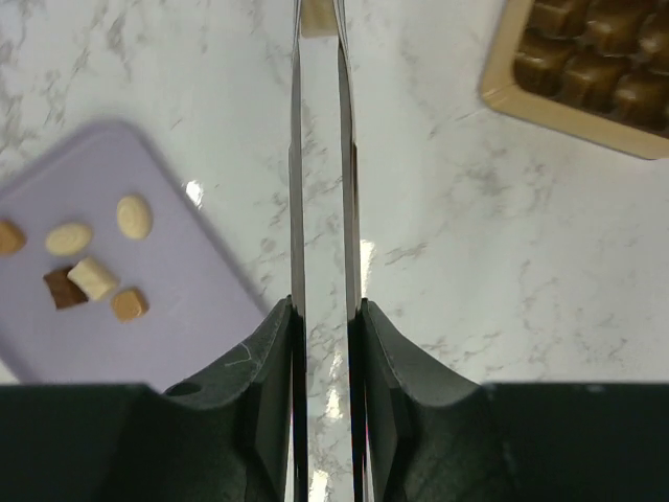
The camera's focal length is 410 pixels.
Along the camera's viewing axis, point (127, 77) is 34 cm out.
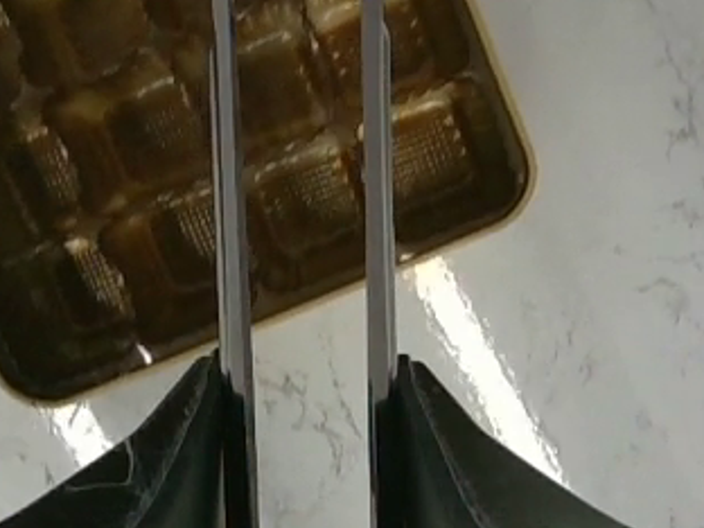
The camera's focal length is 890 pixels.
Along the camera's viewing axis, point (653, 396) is 34 cm out.
